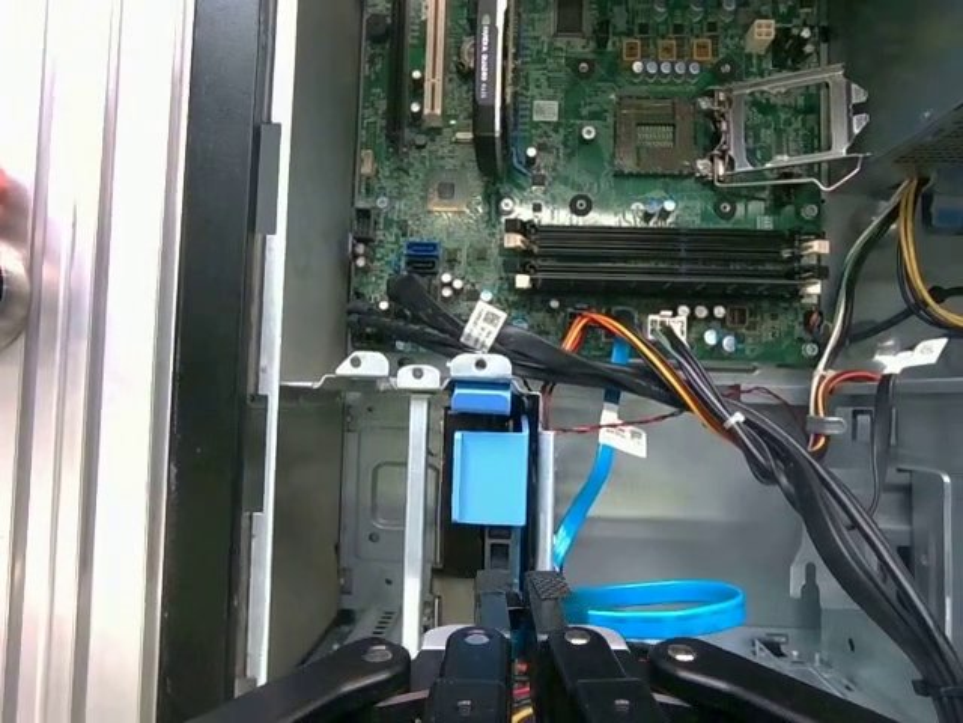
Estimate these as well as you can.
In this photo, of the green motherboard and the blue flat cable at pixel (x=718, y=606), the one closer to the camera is the blue flat cable.
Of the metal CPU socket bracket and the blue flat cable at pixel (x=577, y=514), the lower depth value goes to the blue flat cable.
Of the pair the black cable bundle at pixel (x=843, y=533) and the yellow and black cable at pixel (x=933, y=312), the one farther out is the yellow and black cable.
